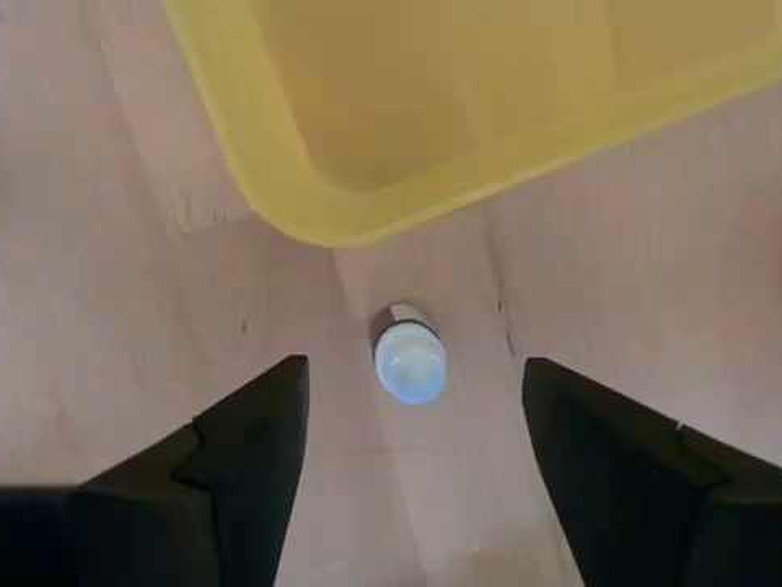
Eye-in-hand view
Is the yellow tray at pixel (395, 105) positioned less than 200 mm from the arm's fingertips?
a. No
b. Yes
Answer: b.
